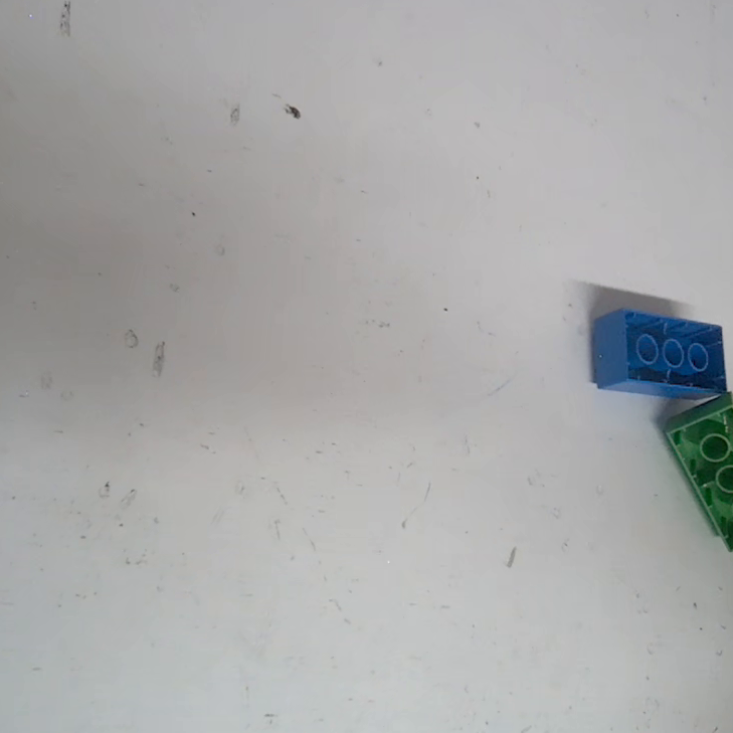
check: width of the blue brick at (x=658, y=356) < 6 centimetres?
A: No B: Yes
=> B
how far away is the blue brick at (x=658, y=356) from the camera in this shot
A: 45.3 centimetres B: 30.8 centimetres
=> B
The long green brick at (x=712, y=439) — depth?
A: 32.2 centimetres B: 13.2 centimetres C: 50.2 centimetres D: 20.6 centimetres
=> A
